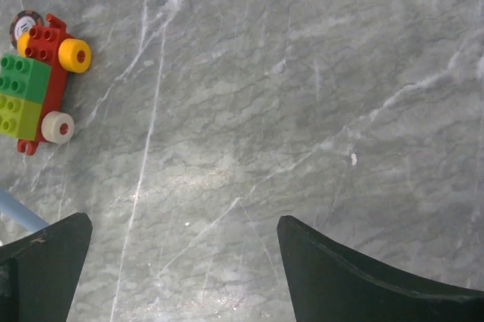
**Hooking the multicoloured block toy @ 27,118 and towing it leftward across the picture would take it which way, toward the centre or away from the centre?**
away from the centre

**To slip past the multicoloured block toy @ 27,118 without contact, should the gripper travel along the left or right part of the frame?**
right

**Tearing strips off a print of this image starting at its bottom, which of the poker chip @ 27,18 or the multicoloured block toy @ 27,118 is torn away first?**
the multicoloured block toy

